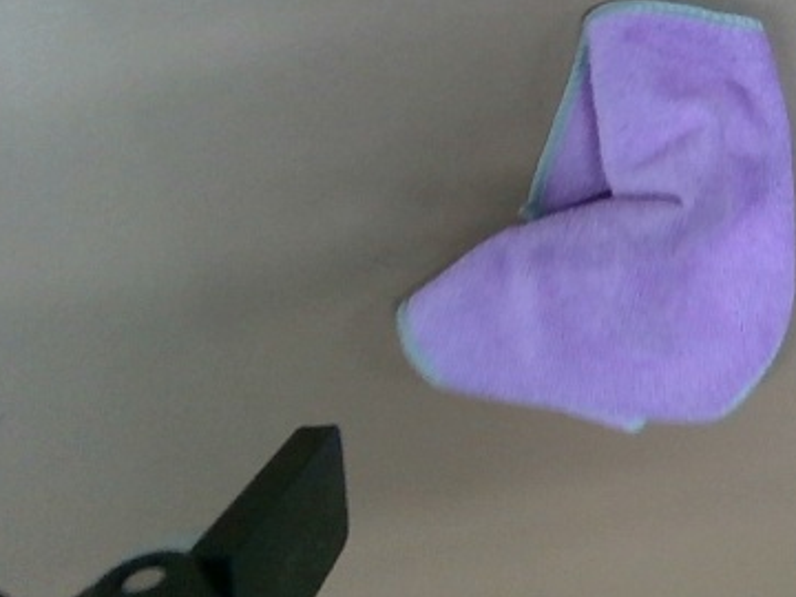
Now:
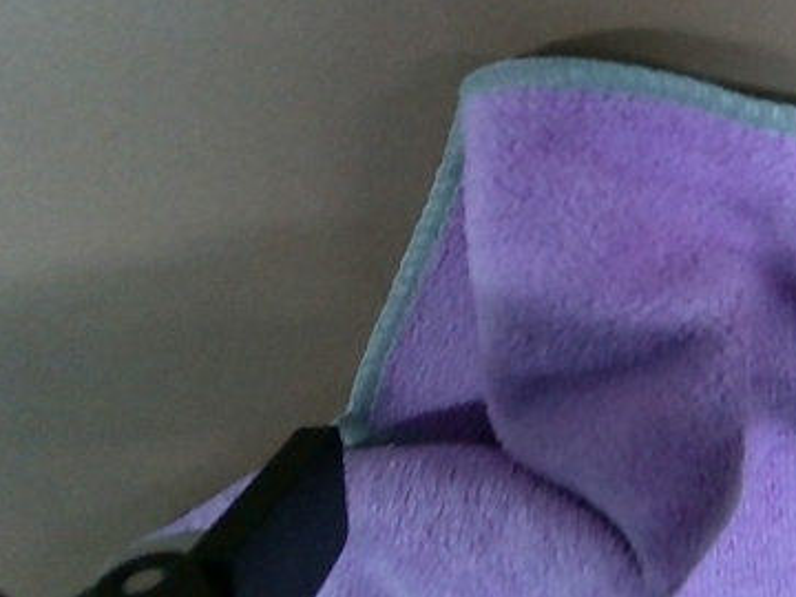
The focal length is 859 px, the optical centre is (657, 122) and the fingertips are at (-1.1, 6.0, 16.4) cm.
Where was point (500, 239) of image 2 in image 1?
[608, 82]
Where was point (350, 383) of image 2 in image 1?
[528, 186]
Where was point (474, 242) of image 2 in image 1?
[596, 86]
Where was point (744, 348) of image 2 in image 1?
[723, 131]
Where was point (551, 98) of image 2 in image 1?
[627, 18]
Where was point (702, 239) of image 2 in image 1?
[700, 81]
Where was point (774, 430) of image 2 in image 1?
[750, 175]
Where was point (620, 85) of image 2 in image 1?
[657, 10]
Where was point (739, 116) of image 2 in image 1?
[711, 20]
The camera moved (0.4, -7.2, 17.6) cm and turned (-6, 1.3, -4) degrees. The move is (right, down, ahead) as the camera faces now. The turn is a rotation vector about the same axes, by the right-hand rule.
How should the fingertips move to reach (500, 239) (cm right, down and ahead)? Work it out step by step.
Match in image 1: (608, 82)
Lens distortion: small
Without the rotation = (608, 82) rotated by (6, -1.3, 4) degrees = (594, -13)
Disparity in y = -13 − 239 = -252 px
Pixels from centre = -13 − 122 = -135 px
Depth = (focal length × move down − pixels from centre × move ahead) / disparity = (859 × (-7.2) − (-135) × 17.6) / (-252) = (-6184.8 − (-2376)) / (-252) = -3808.8 / (-252) = 15.1 cm
Right of the camera = (x − centre x) × depth / focal length = (500 − 657) × 15.1 / 859 = -2.8 cm
Down from the camera = (y − centre y) × depth / focal length = (239 − 122) × 15.1 / 859 = 2.1 cm
Offset = (right, down, depth) − fingertips = (-2.8, 2.1, 15.1) − (-1.1, 6.0, 16.4) = (-1.7, -3.9, -1.3) cm
Between the fingers? no
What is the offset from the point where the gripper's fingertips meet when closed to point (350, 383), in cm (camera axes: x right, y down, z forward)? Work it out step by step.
Match in image 1: (528, 186)
Lens distortion: small
Without the rotation = (528, 186) rotated by (6, -1.3, 4) degrees = (507, 86)
Disparity in y = 86 − 383 = -297 px
Pixels from centre = 86 − 122 = -36 px
Depth = (focal length × move down − pixels from centre × move ahead) / disparity = (859 × (-7.2) − (-36) × 17.6) / (-297) = (-6184.8 − (-633.6)) / (-297) = -5551.2 / (-297) = 18.7 cm
Right of the camera = (x − centre x) × depth / focal length = (350 − 657) × 18.7 / 859 = -6.7 cm
Down from the camera = (y − centre y) × depth / focal length = (383 − 122) × 18.7 / 859 = 5.7 cm
Offset = (right, down, depth) − fingertips = (-6.7, 5.7, 18.7) − (-1.1, 6.0, 16.4) = (-5.6, -0.3, 2.3) cm
Between the fingers? no
